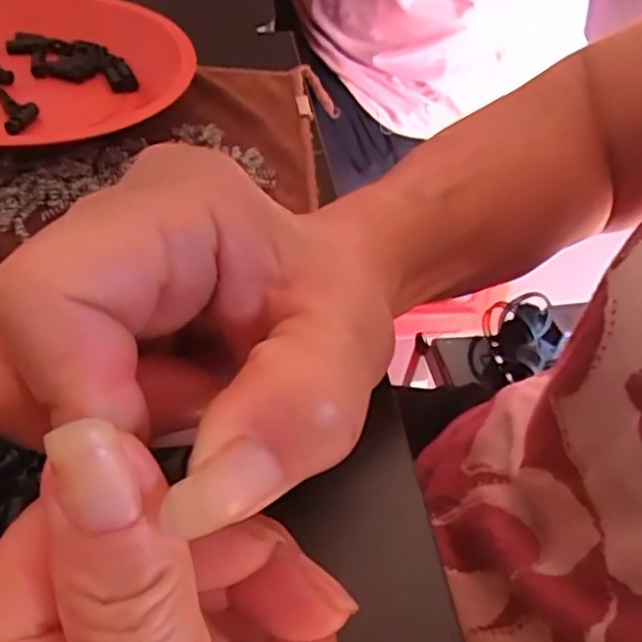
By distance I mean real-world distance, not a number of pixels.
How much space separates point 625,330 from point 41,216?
26.8 centimetres

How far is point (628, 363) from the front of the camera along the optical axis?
234mm

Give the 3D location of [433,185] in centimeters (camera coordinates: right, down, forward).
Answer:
(3.9, -4.7, 24.4)

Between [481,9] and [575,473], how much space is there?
27.00 inches

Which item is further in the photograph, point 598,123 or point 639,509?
point 598,123

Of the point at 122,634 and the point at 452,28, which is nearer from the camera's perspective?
the point at 122,634

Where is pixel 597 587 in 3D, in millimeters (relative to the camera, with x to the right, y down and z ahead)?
(94, 91, 241)

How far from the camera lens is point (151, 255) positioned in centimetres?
12.2

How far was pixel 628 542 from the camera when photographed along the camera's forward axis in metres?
0.23

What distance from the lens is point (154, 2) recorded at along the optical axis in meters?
0.81

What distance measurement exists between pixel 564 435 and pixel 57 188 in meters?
0.27

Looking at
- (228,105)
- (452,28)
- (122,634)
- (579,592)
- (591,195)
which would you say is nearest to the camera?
(122,634)

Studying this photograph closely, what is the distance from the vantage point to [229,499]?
0.12 m

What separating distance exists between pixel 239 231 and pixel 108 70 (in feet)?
1.12

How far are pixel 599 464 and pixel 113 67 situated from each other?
14.26 inches

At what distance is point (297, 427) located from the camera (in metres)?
0.12

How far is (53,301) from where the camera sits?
0.368 feet

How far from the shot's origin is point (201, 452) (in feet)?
0.38

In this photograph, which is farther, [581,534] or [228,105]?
[228,105]

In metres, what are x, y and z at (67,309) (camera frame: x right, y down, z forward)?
(-0.043, -0.002, 0.112)

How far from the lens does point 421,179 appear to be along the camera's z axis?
0.24 meters

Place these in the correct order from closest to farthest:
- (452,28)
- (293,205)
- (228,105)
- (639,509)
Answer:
1. (639,509)
2. (293,205)
3. (228,105)
4. (452,28)

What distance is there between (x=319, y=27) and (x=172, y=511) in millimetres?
893
